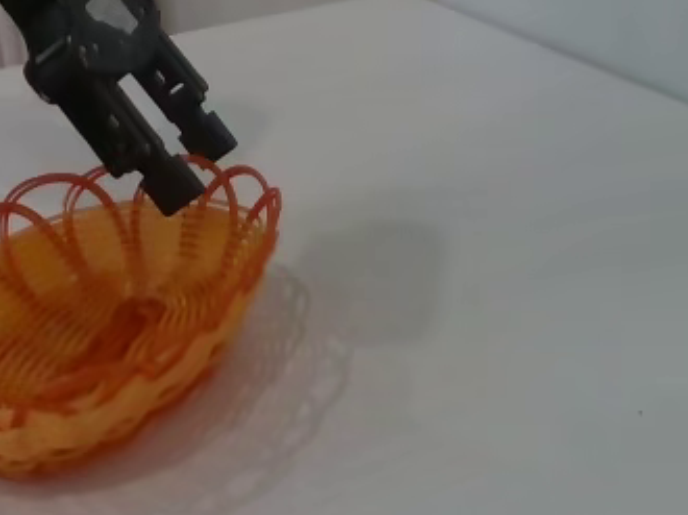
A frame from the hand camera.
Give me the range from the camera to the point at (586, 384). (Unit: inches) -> About 16.5 in
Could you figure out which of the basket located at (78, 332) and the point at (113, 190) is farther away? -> The point at (113, 190)
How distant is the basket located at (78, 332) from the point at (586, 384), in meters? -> About 0.177 m
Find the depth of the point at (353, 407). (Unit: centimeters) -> About 41.1 cm
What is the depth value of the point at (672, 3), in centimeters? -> About 65.0 cm
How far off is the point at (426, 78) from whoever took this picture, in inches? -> About 27.3 in
